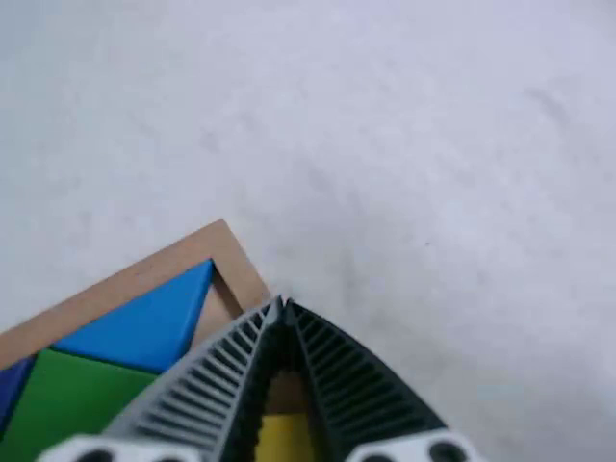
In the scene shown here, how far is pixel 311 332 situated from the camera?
0.111 metres

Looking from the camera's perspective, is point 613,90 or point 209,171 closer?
point 209,171

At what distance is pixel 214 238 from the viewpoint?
0.135 metres

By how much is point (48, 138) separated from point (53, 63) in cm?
3.4

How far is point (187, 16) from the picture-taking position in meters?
0.174

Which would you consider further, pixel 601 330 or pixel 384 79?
pixel 384 79

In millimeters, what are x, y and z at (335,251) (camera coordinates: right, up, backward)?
(9, -7, -138)

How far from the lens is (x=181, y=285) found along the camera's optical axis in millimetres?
129

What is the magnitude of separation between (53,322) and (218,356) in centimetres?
5.5

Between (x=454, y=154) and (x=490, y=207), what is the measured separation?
23mm

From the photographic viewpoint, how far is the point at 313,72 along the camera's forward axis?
166 mm

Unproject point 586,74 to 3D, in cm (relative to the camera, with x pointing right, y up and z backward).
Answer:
(11.0, 6.2, -17.2)

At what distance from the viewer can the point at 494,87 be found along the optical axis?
0.549 feet

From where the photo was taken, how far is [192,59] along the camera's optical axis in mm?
165

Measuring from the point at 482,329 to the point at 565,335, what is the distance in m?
0.025

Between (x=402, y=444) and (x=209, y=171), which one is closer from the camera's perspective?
(x=402, y=444)

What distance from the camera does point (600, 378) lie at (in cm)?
12.7
